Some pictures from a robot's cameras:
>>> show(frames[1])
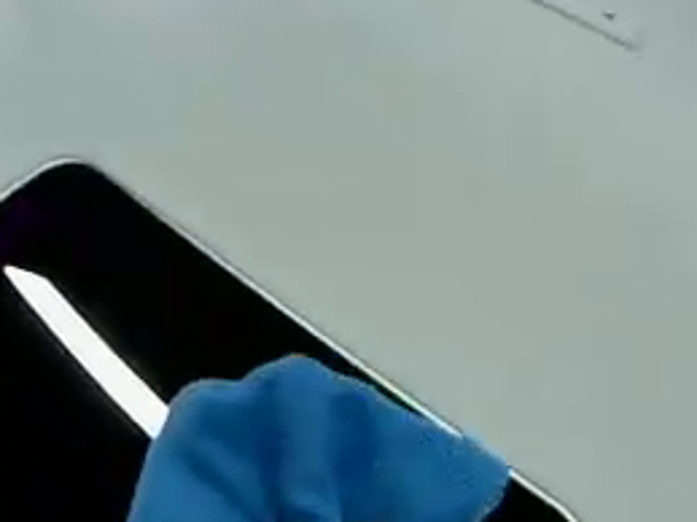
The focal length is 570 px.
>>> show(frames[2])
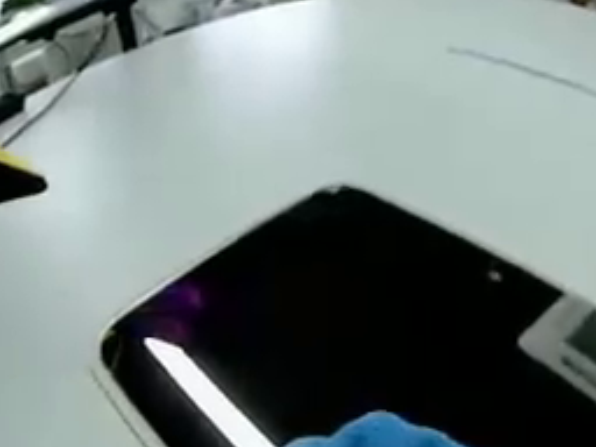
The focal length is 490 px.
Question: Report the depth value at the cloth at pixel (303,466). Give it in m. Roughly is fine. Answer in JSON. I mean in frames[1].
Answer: {"result_m": 0.12}

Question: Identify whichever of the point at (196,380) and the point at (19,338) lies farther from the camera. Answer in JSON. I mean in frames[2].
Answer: {"result": "point at (19,338)"}

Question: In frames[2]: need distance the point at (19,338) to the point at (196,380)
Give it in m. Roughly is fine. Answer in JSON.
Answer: {"result_m": 0.12}

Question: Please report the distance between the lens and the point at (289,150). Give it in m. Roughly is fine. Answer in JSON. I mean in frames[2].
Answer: {"result_m": 0.33}

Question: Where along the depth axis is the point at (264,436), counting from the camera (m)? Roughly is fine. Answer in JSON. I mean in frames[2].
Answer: {"result_m": 0.15}

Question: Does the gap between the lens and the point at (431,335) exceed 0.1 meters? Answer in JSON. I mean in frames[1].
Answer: {"result": true}

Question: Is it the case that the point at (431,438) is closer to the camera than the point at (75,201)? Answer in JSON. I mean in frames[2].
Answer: {"result": true}

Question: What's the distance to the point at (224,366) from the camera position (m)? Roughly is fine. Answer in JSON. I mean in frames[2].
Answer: {"result_m": 0.18}

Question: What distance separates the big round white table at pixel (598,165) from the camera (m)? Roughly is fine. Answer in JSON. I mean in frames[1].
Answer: {"result_m": 0.24}

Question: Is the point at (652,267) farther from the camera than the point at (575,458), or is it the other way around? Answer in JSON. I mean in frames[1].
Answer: {"result": "point at (652,267)"}

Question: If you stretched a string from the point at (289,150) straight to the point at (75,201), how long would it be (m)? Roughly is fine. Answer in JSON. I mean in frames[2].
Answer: {"result_m": 0.15}

